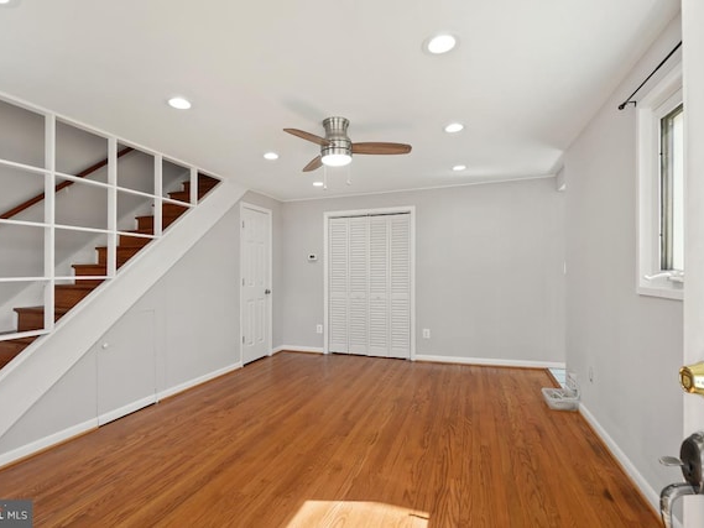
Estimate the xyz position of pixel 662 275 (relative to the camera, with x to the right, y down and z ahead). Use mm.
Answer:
(1589, 57, 1822)

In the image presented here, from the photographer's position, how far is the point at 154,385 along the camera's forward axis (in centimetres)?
334

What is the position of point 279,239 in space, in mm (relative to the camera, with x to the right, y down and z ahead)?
(-1179, -397, 5532)

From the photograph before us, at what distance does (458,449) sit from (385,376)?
5.81 ft

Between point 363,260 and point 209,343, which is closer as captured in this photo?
point 209,343

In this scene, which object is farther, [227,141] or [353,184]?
[353,184]

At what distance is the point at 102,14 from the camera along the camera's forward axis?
5.04ft

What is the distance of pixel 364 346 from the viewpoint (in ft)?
17.2

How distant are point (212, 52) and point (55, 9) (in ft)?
2.16

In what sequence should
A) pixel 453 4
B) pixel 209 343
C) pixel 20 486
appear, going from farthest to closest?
pixel 209 343 > pixel 20 486 > pixel 453 4

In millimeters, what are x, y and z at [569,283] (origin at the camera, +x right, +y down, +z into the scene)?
(2083, 190, 3382)

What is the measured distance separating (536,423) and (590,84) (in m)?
2.56

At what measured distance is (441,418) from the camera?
9.95ft

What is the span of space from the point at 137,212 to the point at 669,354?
4.90 metres

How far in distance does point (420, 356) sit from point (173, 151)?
396 cm

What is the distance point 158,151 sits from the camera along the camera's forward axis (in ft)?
10.8

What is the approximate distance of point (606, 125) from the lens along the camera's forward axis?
8.09 feet

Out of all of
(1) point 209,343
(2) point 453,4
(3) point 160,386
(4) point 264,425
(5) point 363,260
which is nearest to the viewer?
(2) point 453,4

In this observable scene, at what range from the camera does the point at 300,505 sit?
190cm

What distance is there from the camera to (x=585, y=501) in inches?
76.5

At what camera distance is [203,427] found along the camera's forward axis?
2830mm

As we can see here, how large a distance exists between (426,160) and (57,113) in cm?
317

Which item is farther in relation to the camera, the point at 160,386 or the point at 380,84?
the point at 160,386
